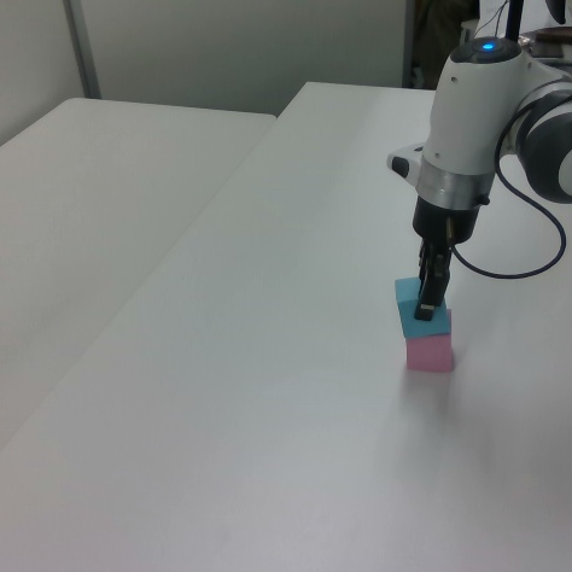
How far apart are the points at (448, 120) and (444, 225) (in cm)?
13.4
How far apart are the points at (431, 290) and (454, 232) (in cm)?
7.7
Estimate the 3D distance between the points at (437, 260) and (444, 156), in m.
0.14
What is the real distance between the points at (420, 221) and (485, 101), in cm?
17.4
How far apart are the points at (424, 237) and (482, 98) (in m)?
0.19
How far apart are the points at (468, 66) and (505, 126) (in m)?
0.08
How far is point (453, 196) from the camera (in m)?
0.84
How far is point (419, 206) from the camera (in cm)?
89.2
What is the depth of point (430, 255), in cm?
91.0
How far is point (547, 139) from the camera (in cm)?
73.1
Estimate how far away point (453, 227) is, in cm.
87.6
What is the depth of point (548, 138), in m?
0.73
